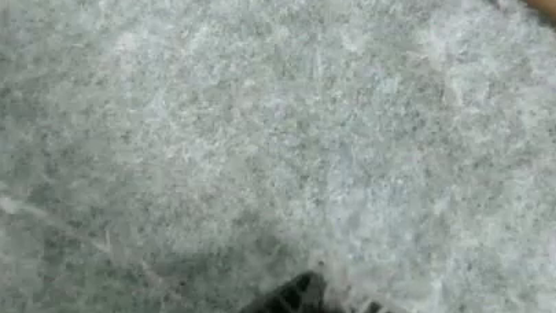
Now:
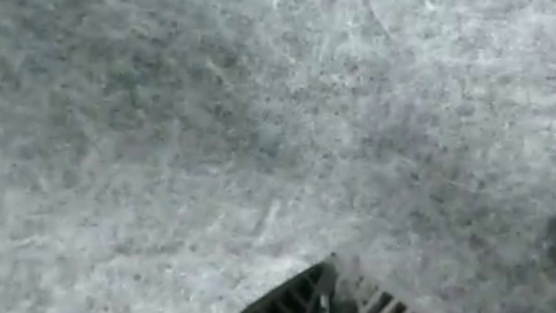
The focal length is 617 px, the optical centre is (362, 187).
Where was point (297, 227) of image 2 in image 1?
[131, 10]
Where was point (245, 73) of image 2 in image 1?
out of view
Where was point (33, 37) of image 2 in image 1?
out of view
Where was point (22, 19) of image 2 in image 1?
out of view
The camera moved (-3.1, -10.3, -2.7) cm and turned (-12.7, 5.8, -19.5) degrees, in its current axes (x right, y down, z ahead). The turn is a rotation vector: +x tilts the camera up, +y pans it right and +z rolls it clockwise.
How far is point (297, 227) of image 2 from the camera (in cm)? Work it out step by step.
Match in image 1: (131, 10)
Lens distortion: small
Without the rotation = (131, 10) rotated by (12.7, -5.8, 19.5) degrees = (137, -253)
Shift in y = -253 - 227 = -480 px
Pixels from centre = -253 - 187 = -440 px
Depth = (focal length × move down - pixels from centre × move ahead) / shift = (617 × (-10.3) - (-440) × (-2.7)) / (-480) = (-6355.1 - 1188) / (-480) = -7543.1 / (-480) = 15.7 cm
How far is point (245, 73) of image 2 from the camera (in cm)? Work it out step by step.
Match in image 1: out of view, so can't triangulate
Depth ≈ 15.6 cm
